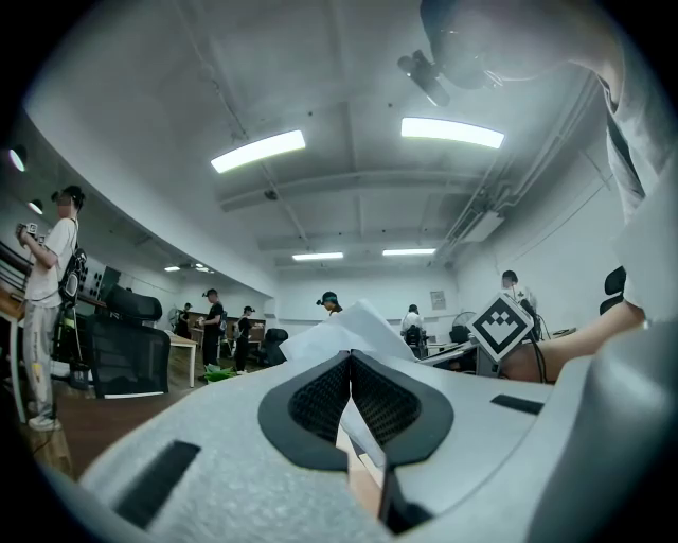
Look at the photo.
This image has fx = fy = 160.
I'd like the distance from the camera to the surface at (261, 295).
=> 477 cm.
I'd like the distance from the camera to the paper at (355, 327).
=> 27 cm.
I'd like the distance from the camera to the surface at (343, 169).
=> 240 cm.
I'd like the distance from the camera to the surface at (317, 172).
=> 246 cm.
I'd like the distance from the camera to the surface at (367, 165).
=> 233 cm.
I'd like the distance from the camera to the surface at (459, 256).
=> 411 cm.
